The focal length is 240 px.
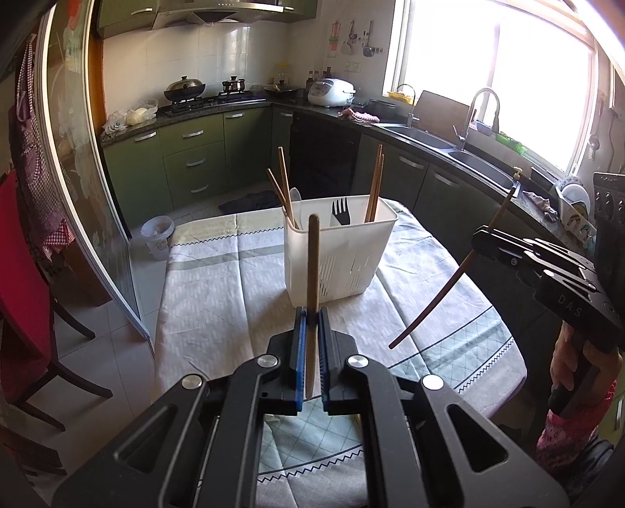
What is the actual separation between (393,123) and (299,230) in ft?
4.588

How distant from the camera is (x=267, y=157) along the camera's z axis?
1890mm

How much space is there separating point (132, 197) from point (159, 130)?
506 mm

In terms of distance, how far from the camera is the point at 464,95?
1054 mm

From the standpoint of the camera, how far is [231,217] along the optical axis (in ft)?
1.778

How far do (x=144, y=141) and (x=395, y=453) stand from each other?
1.755 metres

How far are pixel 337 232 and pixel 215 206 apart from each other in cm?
179.3

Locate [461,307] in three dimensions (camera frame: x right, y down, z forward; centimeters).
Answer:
(29.9, 10.1, 40.0)

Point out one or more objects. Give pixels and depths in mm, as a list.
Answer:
- chopstick (311, 281): 134 mm
- white utensil holder (344, 254): 315 mm
- tablecloth (211, 296): 378 mm
- black fork (340, 211): 339 mm

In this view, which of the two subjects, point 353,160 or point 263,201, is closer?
point 353,160

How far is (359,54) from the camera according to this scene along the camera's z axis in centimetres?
136.4

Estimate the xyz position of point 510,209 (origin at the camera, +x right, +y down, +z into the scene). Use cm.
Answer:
(77.3, -18.0, 67.7)

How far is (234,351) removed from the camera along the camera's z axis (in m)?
0.314

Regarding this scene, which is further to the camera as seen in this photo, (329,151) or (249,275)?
(329,151)

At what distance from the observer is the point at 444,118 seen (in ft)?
3.736

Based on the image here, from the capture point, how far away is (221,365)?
11.59 inches

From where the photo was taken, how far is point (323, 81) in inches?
53.61

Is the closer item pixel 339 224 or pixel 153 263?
pixel 339 224
